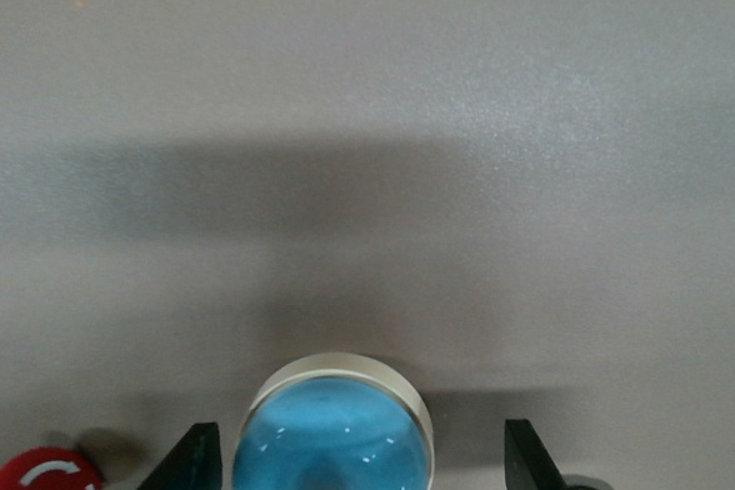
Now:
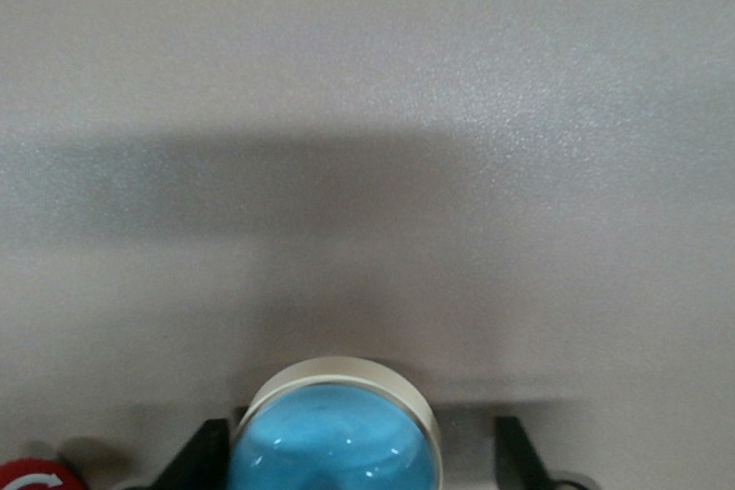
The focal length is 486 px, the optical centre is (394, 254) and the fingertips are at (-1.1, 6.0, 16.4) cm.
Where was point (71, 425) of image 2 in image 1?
[88, 416]
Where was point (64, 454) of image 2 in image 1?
[80, 443]
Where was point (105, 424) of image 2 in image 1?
[120, 415]
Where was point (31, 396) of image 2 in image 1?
[50, 389]
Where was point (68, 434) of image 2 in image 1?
[84, 424]
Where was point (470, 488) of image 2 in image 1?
[461, 476]
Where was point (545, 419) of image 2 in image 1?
[532, 411]
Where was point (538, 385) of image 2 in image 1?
[524, 379]
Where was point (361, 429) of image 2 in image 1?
[358, 418]
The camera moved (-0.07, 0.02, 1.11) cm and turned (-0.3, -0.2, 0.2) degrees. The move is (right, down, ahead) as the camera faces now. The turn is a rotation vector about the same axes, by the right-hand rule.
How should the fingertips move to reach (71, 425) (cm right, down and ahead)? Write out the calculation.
In image 1: (88, 416)
Lens distortion: small
With the camera's turn undone = (88, 416) rotated by (0.3, 0.2, -0.2) degrees = (91, 414)
Parallax in x = 91 − 71 = 20 px
Pixels from centre = 91 − 394 = -303 px
Depth = (focal length × move right − pixels from centre × move ahead) ÷ parallax = (486 × (-0.07) − (-303) × 1.11) ÷ 20 = (-34.02 − (-336.33)) ÷ 20 = 302.31 ÷ 20 = 15.1 cm
Right of the camera ≈ -10.2 cm
Down from the camera ≈ 5.4 cm
Offset = (right, down, depth) − fingertips = (-10.2, 5.4, 15.1) − (-1.1, 6.0, 16.4) = (-9.1, -0.6, -1.3) cm
Would closing now pinch that exact spot? no
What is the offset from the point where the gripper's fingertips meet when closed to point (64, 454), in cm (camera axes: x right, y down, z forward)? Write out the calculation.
In image 1: (80, 443)
Lens distortion: small
With the camera's turn undone = (80, 443) rotated by (0.3, 0.2, -0.2) degrees = (84, 441)
Parallax in x = 84 − 64 = 20 px
Pixels from centre = 84 − 394 = -310 px
Depth = (focal length × move right − pixels from centre × move ahead) ÷ parallax = (486 × (-0.07) − (-310) × 1.11) ÷ 20 = (-34.02 − (-344.1)) ÷ 20 = 310.08 ÷ 20 = 15.5 cm
Right of the camera ≈ -10.7 cm
Down from the camera ≈ 6.5 cm
Offset = (right, down, depth) − fingertips = (-10.7, 6.5, 15.5) − (-1.1, 6.0, 16.4) = (-9.6, 0.5, -0.9) cm
Would closing now pinch that exact spot? no
